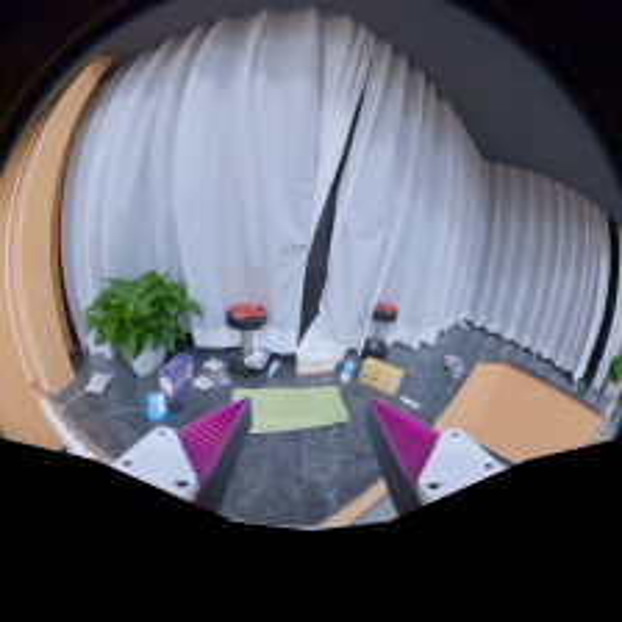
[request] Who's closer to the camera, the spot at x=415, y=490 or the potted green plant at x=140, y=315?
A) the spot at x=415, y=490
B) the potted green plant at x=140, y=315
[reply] A) the spot at x=415, y=490
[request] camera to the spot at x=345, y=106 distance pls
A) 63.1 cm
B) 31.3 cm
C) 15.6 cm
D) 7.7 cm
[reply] A) 63.1 cm
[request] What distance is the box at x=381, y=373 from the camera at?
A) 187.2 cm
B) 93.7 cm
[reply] B) 93.7 cm
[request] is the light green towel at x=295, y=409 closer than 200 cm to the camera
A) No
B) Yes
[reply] B) Yes
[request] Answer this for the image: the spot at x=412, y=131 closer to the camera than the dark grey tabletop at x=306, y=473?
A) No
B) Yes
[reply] A) No
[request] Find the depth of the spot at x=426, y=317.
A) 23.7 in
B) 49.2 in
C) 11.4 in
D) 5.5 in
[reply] B) 49.2 in
